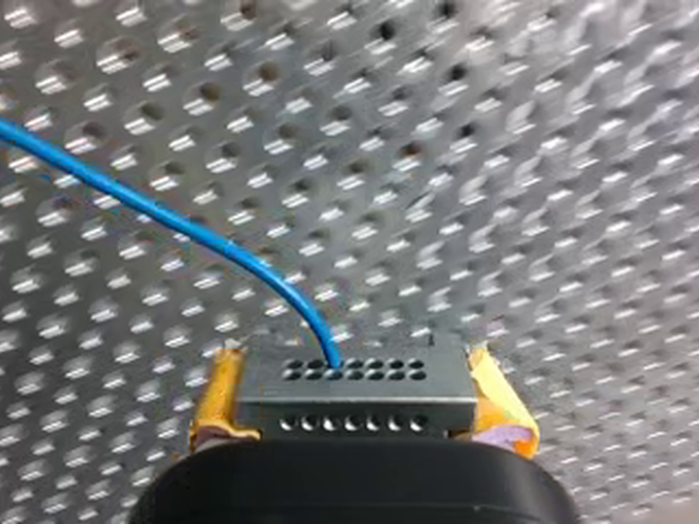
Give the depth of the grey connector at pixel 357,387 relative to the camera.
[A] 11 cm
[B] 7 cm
[A]
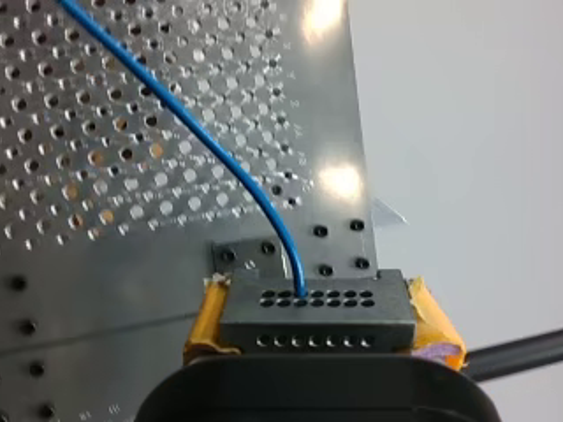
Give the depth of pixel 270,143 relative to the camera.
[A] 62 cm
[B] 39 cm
[B]
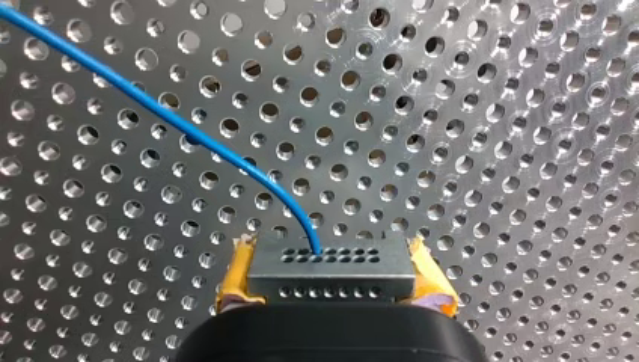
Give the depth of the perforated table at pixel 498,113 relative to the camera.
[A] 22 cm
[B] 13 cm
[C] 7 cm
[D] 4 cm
[A]
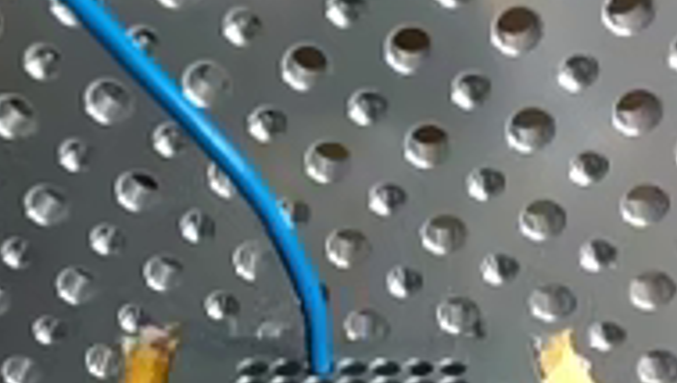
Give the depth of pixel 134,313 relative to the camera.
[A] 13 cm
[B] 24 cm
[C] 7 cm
[B]
